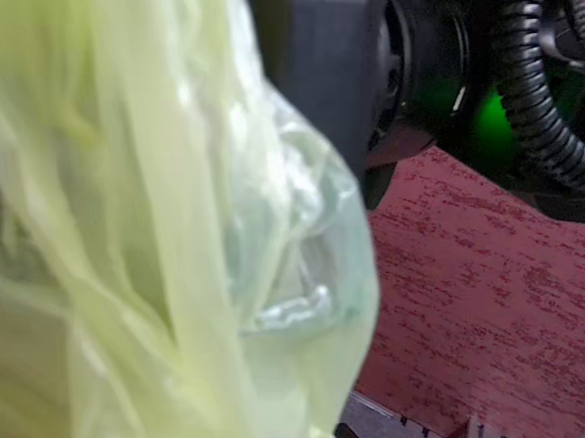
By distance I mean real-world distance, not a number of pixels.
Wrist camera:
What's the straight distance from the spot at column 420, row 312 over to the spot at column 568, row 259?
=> approx. 18.3 centimetres
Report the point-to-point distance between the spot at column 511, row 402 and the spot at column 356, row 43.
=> approx. 78.1 centimetres
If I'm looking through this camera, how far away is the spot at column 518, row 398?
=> approx. 75.6 centimetres
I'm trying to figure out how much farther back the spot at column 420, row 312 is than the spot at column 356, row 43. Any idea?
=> approx. 69.9 centimetres
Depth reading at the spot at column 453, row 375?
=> approx. 77.9 centimetres
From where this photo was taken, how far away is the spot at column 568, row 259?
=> approx. 69.6 centimetres
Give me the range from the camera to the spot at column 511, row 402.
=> approx. 76.0 centimetres
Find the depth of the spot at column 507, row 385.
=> approx. 75.7 centimetres
